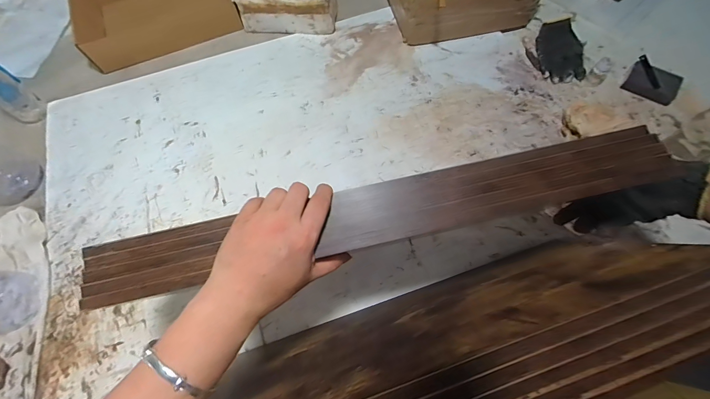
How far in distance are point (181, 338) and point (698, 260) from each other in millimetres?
456

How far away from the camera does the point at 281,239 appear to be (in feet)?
0.886

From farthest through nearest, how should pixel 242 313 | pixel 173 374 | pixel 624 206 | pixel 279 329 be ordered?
1. pixel 279 329
2. pixel 624 206
3. pixel 242 313
4. pixel 173 374

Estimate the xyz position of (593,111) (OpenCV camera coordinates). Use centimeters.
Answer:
(43.2, -16.0, 57.5)

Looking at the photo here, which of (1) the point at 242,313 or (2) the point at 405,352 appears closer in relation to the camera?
(1) the point at 242,313

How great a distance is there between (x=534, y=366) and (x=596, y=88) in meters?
0.648

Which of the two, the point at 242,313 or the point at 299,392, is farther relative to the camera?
the point at 299,392

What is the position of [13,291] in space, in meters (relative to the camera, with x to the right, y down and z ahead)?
(-0.609, 0.164, 0.566)

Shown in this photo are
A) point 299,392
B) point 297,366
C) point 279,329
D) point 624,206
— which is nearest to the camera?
point 299,392

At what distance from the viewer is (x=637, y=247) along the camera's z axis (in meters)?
0.378

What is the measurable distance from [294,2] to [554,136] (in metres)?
0.637

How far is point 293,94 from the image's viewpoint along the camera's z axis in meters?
0.723

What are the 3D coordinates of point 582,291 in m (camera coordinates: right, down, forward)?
(0.225, 0.091, 0.315)

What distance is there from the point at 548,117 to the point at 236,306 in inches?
27.22

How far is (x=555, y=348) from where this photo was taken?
0.261 metres

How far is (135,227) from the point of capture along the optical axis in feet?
1.985

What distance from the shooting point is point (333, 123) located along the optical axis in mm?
691

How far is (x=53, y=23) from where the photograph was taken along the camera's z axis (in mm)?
851

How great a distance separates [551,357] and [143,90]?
891 millimetres

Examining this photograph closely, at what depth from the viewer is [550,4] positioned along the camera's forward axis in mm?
777

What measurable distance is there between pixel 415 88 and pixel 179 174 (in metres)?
0.536

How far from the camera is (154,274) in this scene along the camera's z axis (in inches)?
11.59

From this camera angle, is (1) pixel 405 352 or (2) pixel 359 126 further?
(2) pixel 359 126
